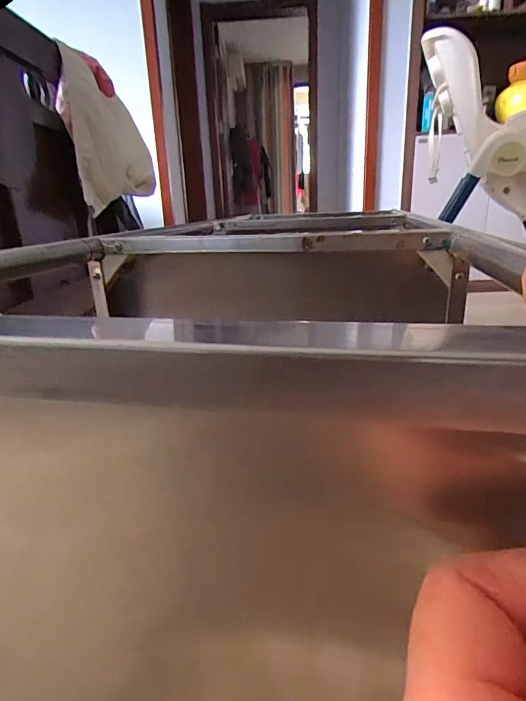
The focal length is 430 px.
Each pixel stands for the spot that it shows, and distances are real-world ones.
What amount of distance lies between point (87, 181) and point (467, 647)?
133.0 centimetres

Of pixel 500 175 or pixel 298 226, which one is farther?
pixel 500 175

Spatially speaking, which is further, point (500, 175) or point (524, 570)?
point (500, 175)

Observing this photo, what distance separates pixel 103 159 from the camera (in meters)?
1.217

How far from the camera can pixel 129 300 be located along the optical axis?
1.705 feet

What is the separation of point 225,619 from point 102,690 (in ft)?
0.570

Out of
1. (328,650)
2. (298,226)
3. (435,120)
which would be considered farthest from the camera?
(435,120)

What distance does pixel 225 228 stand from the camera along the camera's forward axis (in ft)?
2.577

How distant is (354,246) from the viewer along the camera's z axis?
0.407 m

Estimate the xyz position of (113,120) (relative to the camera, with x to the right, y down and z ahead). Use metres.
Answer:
(-0.428, -0.660, 1.229)

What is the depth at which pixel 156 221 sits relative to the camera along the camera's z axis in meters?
2.711

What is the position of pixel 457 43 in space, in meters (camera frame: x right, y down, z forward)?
(0.563, -0.889, 1.242)

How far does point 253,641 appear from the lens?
0.610 meters

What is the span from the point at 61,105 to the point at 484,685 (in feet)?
4.560

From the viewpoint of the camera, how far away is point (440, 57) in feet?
4.237

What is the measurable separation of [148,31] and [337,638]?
2.654 meters

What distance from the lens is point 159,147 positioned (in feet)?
8.494

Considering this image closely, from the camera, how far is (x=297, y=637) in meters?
0.615

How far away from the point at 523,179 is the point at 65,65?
1217 mm

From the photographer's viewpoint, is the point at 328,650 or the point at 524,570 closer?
the point at 524,570

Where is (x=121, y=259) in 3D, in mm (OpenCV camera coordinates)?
(-152, -97, 460)

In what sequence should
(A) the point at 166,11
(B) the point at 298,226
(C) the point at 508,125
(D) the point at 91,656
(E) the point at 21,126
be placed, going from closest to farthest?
(D) the point at 91,656, (B) the point at 298,226, (E) the point at 21,126, (C) the point at 508,125, (A) the point at 166,11
